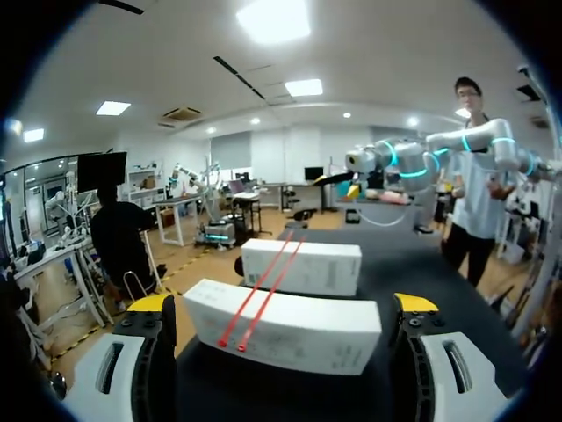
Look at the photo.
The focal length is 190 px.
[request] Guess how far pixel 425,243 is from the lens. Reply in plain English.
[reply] It's roughly 0.66 metres from the lens.
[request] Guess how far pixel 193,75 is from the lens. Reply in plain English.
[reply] It's roughly 1.83 metres from the lens.
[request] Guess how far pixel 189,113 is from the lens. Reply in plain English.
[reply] It's roughly 3.24 metres from the lens.
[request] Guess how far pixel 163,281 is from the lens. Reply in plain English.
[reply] It's roughly 1.69 metres from the lens.
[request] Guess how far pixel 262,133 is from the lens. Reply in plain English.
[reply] It's roughly 5.06 metres from the lens.
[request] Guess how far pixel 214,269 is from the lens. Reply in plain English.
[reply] It's roughly 2.07 metres from the lens.
